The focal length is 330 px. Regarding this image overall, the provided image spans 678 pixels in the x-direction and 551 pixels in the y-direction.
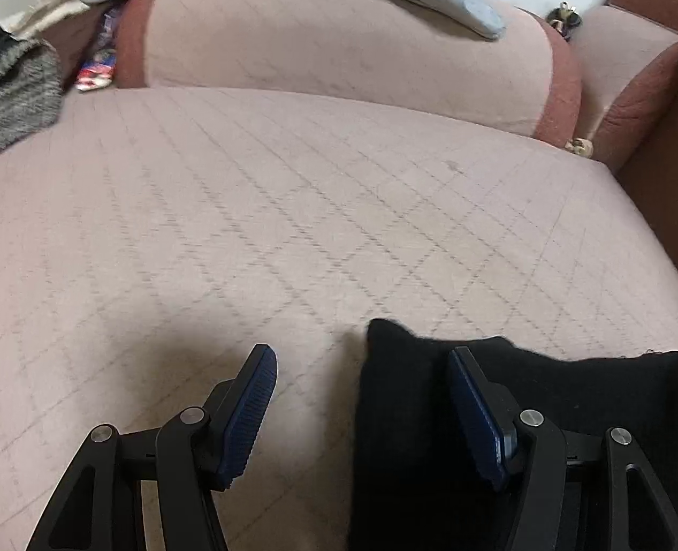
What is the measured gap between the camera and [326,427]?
0.139m

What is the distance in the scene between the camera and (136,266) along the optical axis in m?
0.176

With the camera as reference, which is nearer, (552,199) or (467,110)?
(552,199)

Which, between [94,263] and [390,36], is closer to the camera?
[94,263]

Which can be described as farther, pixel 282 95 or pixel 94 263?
pixel 282 95

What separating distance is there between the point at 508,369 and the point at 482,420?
0.188 feet

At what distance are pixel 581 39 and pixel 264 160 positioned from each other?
2.326 ft

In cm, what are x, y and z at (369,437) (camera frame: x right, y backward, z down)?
(1.1, -11.1, 6.0)

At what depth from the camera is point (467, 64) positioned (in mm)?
367

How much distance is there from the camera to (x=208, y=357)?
15.2 cm

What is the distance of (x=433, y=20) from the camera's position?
335 millimetres

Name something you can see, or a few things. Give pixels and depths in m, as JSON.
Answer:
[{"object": "quilted sofa seat", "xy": [257, 223], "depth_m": 0.212}, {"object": "pink bolster", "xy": [342, 47], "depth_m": 0.366}]

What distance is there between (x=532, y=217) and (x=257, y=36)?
1.345 feet

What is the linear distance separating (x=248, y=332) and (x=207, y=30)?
0.436 metres

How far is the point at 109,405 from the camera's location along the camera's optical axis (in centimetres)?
12.3

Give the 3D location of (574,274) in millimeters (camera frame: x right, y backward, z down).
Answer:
(197, -225, 0)

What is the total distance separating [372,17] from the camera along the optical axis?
0.339 m

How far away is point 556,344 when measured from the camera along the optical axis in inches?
7.10
